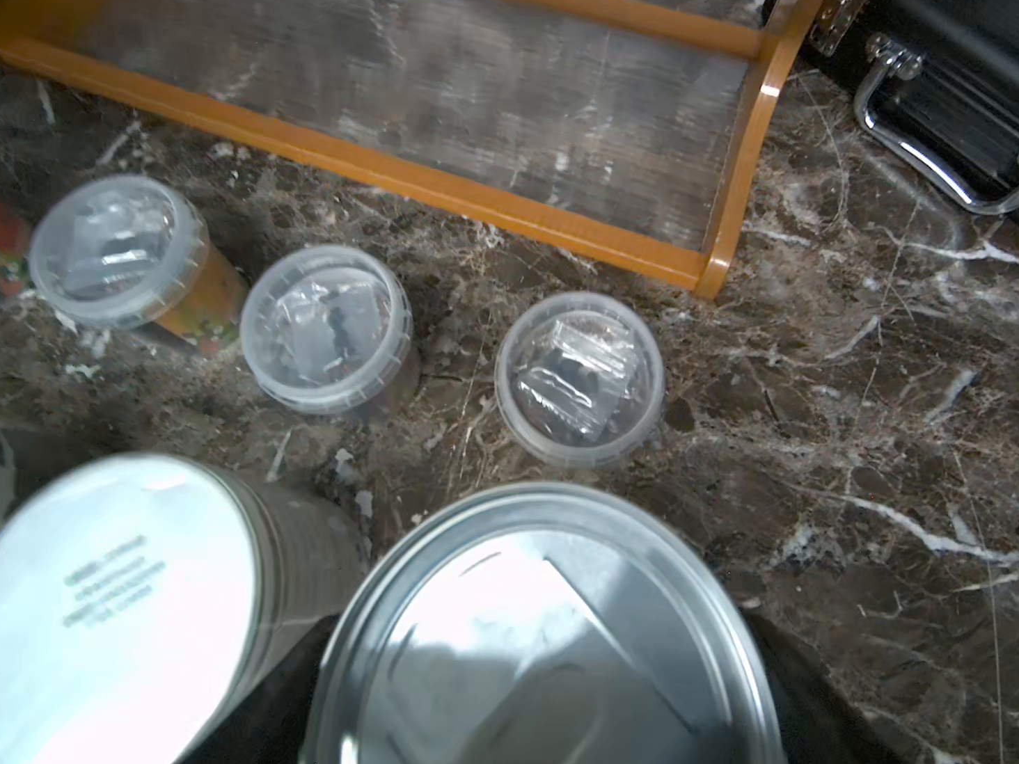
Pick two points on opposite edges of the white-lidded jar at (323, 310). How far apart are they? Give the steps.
Actual size ≈ 7.0 cm
Edge pixels: (313, 247), (341, 416)
Size in the image = √((341 - 313)² + (416 - 247)²) = 171 px
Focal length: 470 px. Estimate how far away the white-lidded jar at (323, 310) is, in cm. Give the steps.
Distance = focal length · actual size / size in the image = 470 · 7.0 / 171 = 19.2 cm
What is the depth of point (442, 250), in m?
0.281
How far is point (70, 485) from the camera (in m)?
0.134
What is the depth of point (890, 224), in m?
0.285
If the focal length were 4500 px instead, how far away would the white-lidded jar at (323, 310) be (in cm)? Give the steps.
Distance = focal length · actual size / size in the image = 4500 · 7.0 / 171 = 184.2 cm
